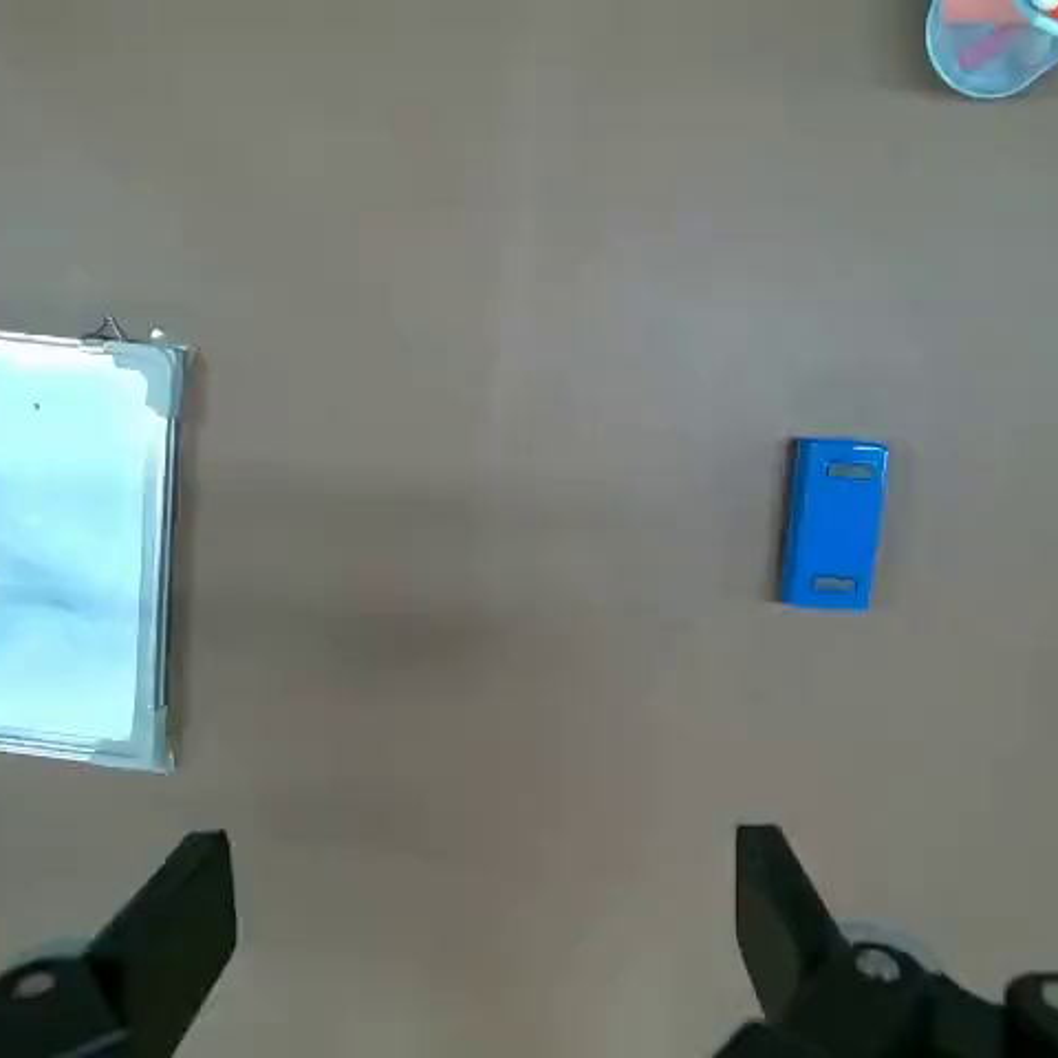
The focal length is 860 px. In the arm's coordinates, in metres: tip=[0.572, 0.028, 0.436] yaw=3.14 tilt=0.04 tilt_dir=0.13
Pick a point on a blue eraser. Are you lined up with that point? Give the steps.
Blue eraser: at (836, 472)
Going straight down, the gripper lands at: (555, 536)
Offset right in the image ≈ 0.177 m
Offset up in the image ≈ 0.043 m
Image right, in the arm's axes = (cos(yaw), sin(yaw)) = (cos(3.14), sin(3.14)) = (-1.000, 0.002)
Image up, in the arm's axes = (-sin(yaw), cos(yaw)) = (-0.002, -1.000)
Move = offset right × image right + offset up × image up = 0.177 × (-1.000, 0.002) + 0.043 × (-0.002, -1.000) = (-0.177, -0.043) m
Target = tip + move = (0.572, 0.028) + (-0.177, -0.043) = (0.395, -0.015) m
Distance to move = √((-0.177)² + (-0.043)²) = 0.182 m
Lined up (within 0.02 m)? 0.182 ≥ 0.02, so no
